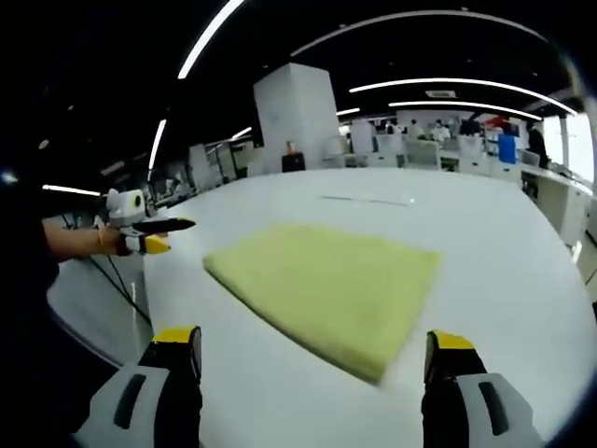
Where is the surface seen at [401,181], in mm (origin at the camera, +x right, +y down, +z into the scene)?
(357, -229, 686)

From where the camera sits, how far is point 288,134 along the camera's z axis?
114.03 inches

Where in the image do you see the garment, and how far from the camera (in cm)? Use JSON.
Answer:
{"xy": [331, 285], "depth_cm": 24.5}

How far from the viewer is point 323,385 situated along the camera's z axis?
13.0cm

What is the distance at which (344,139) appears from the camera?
101.91 inches

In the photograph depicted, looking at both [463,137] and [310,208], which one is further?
[463,137]

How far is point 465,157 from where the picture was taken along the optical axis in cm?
151.2

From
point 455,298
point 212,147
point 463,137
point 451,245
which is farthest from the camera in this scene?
point 212,147

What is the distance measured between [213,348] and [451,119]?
694.5 cm

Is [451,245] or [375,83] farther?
[375,83]

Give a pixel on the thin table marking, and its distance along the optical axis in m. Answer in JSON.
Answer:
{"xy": [367, 201], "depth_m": 0.525}

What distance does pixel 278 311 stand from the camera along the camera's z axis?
0.721 feet

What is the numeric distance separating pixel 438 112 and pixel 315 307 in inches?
282.96

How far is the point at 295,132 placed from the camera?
110.64 inches

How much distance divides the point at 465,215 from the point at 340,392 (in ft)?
1.427

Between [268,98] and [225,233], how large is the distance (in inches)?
133.65

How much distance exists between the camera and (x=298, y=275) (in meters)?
0.275

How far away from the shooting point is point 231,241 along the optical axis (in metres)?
0.439

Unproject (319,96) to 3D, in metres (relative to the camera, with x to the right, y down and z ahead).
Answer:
(0.171, -2.510, 2.786)
